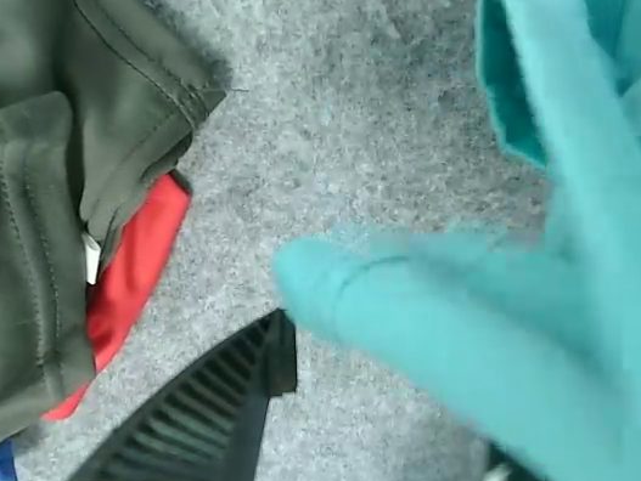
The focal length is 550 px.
[request] Compare pixel (139, 176) with pixel (297, 422): which one is closer to the camera?
[reply] pixel (139, 176)
[request] I'd like the distance from the camera to pixel (4, 357).
[reply] 14.4cm
[request] Could you estimate how far the dark olive shirt at (28, 185) is from the camera?
[reply] 14.1cm
[request] What's the as-the-crow-flies distance from the dark olive shirt at (28, 185) to pixel (190, 412)?
[reply] 8.2cm
[request] Could you estimate how far pixel (38, 213) is from the camera?
[reply] 14.4cm
